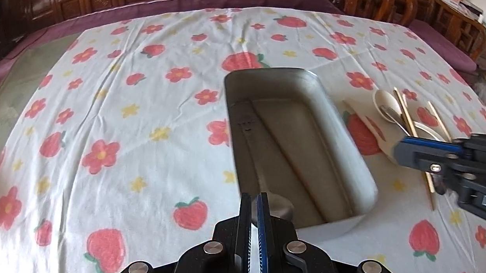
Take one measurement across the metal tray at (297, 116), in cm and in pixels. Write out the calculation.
Real size ≈ 12.9 cm
Edge pixels: (237, 179), (343, 123)
Size in the image = √((343 - 237)² + (179 - 123)²) = 120 px
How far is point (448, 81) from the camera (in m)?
0.46
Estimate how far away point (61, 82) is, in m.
0.36
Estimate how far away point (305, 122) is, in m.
0.32
